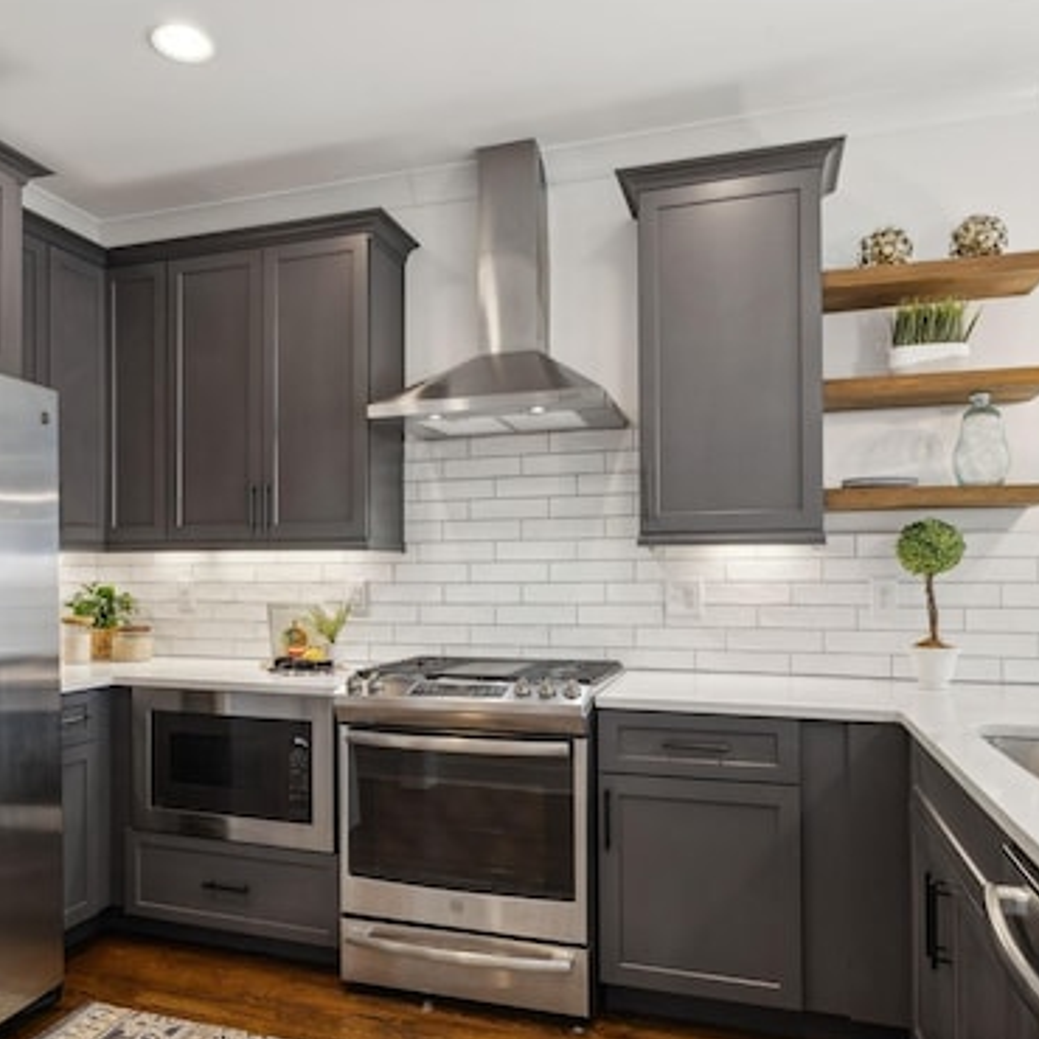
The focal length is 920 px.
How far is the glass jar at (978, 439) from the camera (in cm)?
264.1
